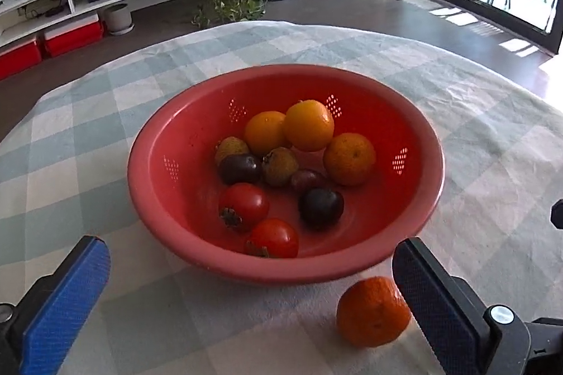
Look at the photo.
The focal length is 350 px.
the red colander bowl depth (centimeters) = 24
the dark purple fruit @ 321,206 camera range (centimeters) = 21
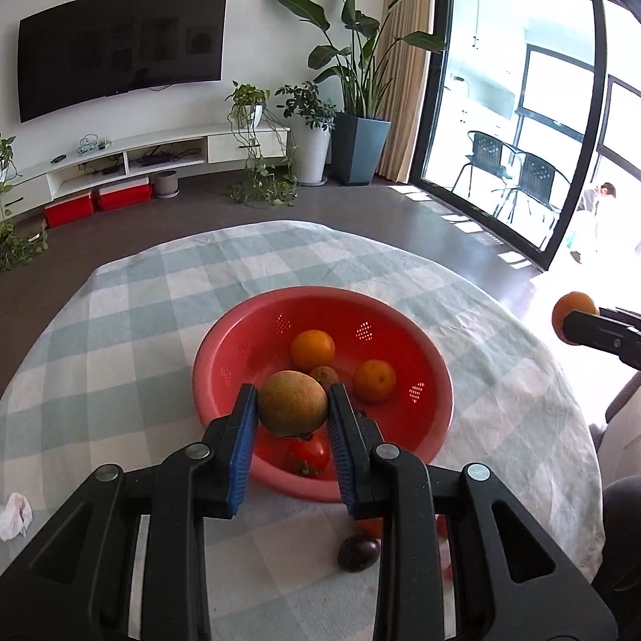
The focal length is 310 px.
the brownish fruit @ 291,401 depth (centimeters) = 11
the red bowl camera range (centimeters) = 27
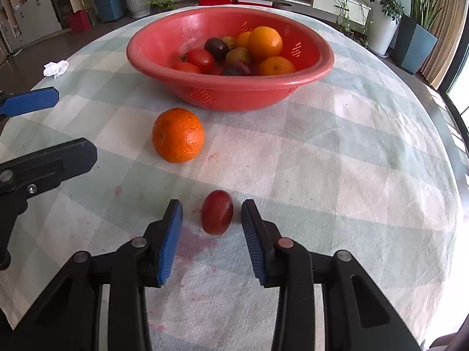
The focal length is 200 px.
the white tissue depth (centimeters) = 24
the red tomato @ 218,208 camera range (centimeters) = 12
